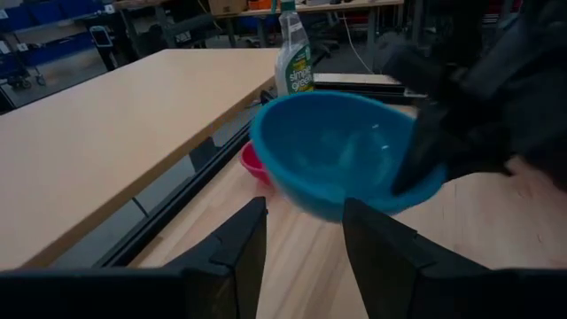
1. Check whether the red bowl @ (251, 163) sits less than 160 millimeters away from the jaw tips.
No
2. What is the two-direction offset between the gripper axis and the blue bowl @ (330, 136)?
Move the gripper 36 millimeters right and 23 millimeters down.
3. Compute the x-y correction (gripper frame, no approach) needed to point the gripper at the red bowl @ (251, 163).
To line the gripper up with the red bowl @ (251, 163) in its own frame, it should move 69 millimeters left and 113 millimeters down.
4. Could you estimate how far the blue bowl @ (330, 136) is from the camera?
Close to 303 millimeters.
